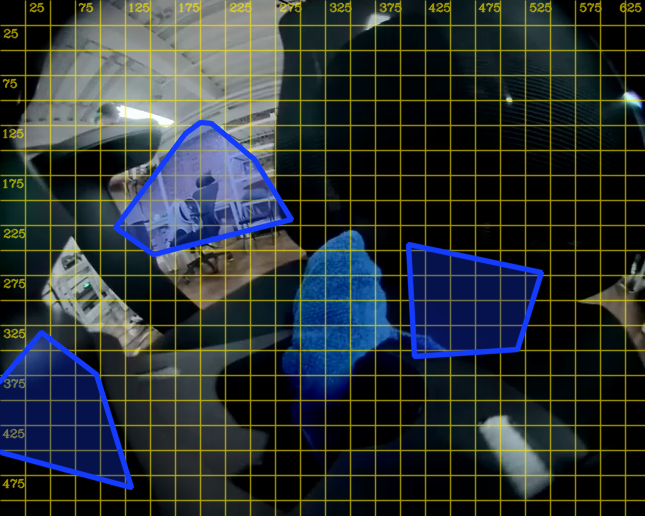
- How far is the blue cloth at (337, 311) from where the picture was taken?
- ~0.07 meters
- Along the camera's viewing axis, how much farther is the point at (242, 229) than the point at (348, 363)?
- ~2.21 meters
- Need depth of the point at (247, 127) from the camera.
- ~1.83 meters
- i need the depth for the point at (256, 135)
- ~2.22 meters
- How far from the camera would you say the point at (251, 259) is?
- ~1.63 meters
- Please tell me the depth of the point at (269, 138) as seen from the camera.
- ~2.26 meters
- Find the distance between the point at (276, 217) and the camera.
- ~2.36 meters
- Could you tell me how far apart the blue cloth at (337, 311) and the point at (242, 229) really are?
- ~2.61 meters
